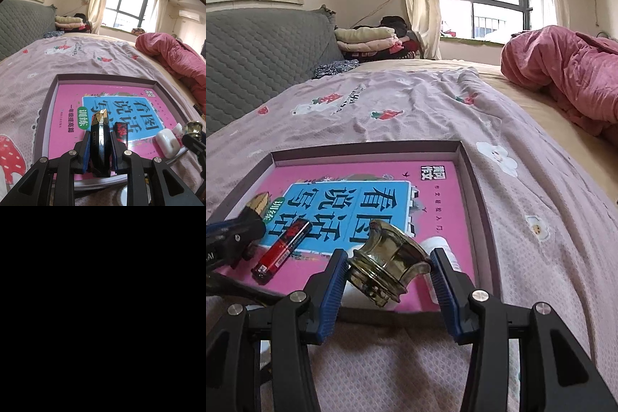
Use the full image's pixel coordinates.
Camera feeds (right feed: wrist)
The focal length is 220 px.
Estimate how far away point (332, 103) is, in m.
0.591
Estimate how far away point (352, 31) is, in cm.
146.0
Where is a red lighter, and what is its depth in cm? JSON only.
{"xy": [283, 250], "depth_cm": 18.6}
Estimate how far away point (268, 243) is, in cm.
20.7
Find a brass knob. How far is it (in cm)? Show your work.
Location: (389, 262)
Edge pixels: (361, 292), (409, 236)
Span in the image = √((409 − 361)² + (292 − 236)²) = 74 px
True span ≈ 3.6 cm
Depth = focal length × true span ÷ span in the image = 220 × 3.6 ÷ 74 = 10.7 cm
